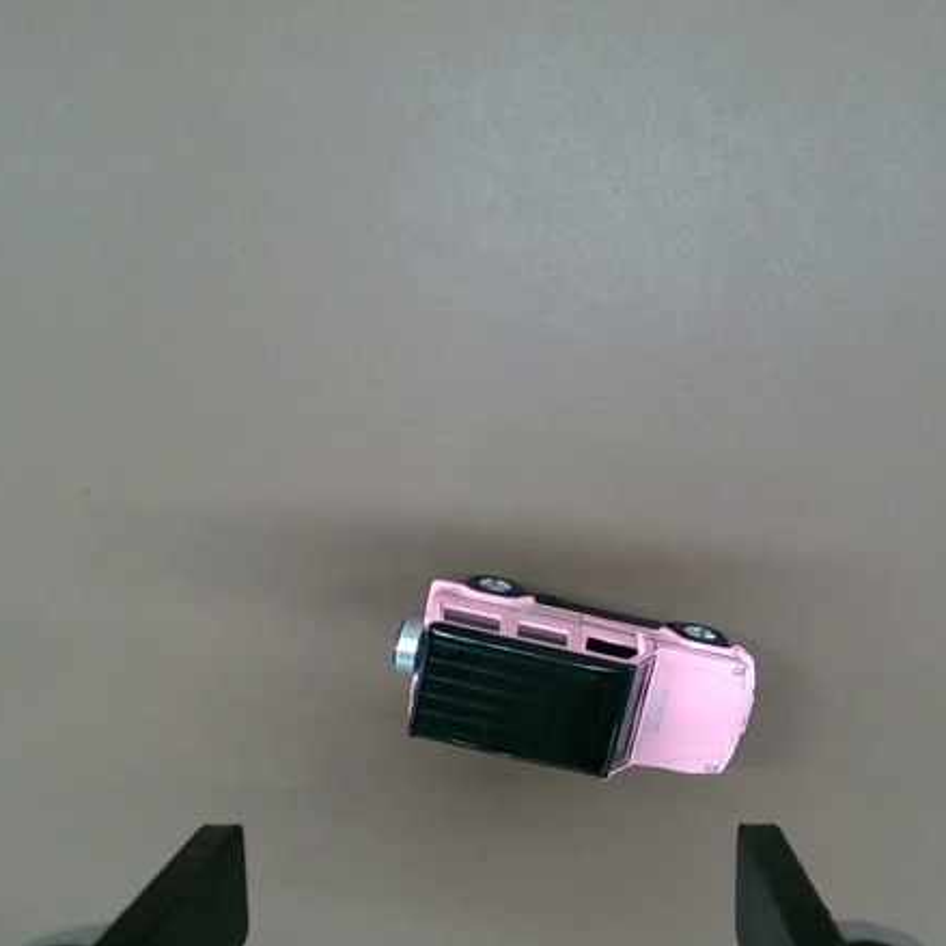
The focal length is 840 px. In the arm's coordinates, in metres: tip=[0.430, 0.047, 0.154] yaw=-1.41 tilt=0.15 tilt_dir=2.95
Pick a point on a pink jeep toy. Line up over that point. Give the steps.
Pink jeep toy: pixel (531, 677)
Going straight down, the gripper lands at: (532, 632)
Error right in the picture ≈ 0.000 m
Error up in the picture ≈ -0.012 m
Picture right, in the arm's axes = (cos(yaw), sin(yaw)) = (cos(-1.41), sin(-1.41)) = (0.160, -0.987)
Picture up, in the arm's axes = (-sin(yaw), cos(yaw)) = (0.987, 0.160)
Move = error right × picture right + error up × picture up = 0.000 × (0.160, -0.987) + (-0.012) × (0.987, 0.160) = (-0.012, -0.002) m
New position = tip + move = (0.430, 0.047) + (-0.012, -0.002) = (0.418, 0.045) m
Distance to move = √((-0.012)² + (-0.002)²) = 0.012 m
Lined up to begin with (within 0.02 m)? 0.012 < 0.02, so yes
